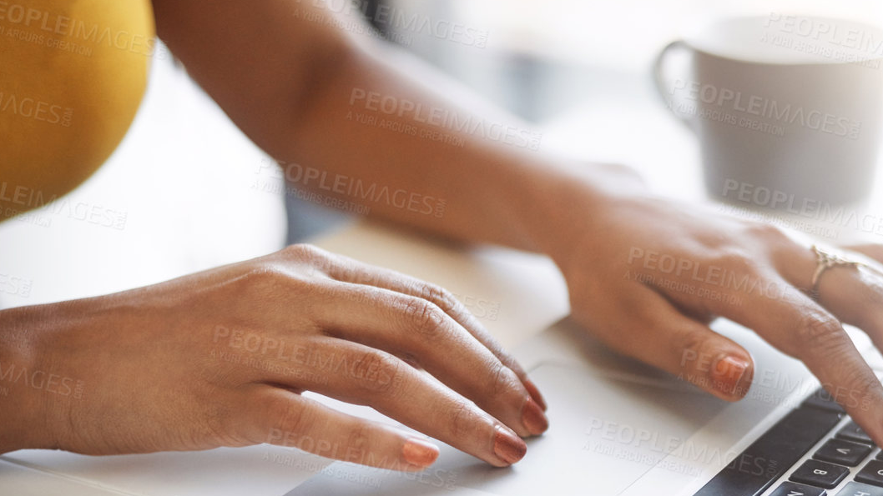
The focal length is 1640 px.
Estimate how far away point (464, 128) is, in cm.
75.2
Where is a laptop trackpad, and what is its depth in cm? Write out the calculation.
Location: (598, 438)
Endpoints: (451, 481), (725, 403)
Apparent size = √((725 − 451)² + (481 − 403)²) = 285 px
Physical size ≈ 10.2 cm
Distance from the camera = focal length × physical size / apparent size = 1640 × 10.2 / 285 = 58.7 cm
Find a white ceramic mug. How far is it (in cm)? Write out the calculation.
Location: (783, 107)
Endpoints: (653, 75), (881, 130)
Apparent size = √((881 − 653)² + (130 − 75)²) = 235 px
Physical size ≈ 10.8 cm
Distance from the camera = focal length × physical size / apparent size = 1640 × 10.8 / 235 = 75.4 cm
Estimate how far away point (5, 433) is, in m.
0.564
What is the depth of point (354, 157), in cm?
76.1
